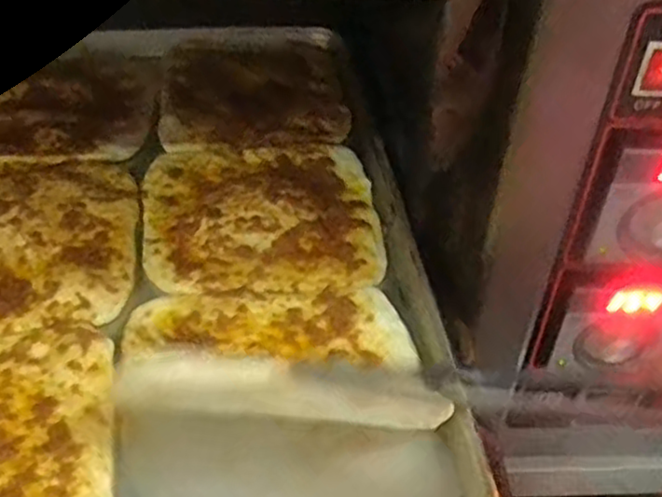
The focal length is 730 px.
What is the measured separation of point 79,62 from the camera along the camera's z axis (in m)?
0.74

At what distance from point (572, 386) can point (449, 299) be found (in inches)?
4.63

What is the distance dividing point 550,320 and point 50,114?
1.579 feet

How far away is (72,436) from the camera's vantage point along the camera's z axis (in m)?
0.43

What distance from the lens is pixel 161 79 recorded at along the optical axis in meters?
0.74

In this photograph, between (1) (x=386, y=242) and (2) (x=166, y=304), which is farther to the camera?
(1) (x=386, y=242)

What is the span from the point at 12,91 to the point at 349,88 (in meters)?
0.33

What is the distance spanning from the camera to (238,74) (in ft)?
2.44

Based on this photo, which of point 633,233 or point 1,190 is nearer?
point 633,233

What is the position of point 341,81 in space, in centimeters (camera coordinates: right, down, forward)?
(1.1, -17.0, 74.6)

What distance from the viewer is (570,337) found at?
52.9cm

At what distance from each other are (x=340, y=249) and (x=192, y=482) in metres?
0.20

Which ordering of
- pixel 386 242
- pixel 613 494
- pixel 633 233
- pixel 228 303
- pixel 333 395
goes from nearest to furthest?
pixel 333 395
pixel 633 233
pixel 228 303
pixel 386 242
pixel 613 494

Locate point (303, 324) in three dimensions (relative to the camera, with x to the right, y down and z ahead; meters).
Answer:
(-0.019, 0.053, 0.503)

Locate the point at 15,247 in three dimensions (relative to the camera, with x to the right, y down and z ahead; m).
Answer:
(-0.229, -0.001, 0.535)

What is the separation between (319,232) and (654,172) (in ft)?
0.80

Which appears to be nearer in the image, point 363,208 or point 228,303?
point 228,303

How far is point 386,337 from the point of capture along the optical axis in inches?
19.16

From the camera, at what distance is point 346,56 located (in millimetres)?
760

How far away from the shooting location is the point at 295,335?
1.627ft

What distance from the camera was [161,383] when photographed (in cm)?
37.2

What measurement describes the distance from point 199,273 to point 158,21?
1.295ft

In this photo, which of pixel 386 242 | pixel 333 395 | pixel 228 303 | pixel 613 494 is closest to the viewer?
pixel 333 395
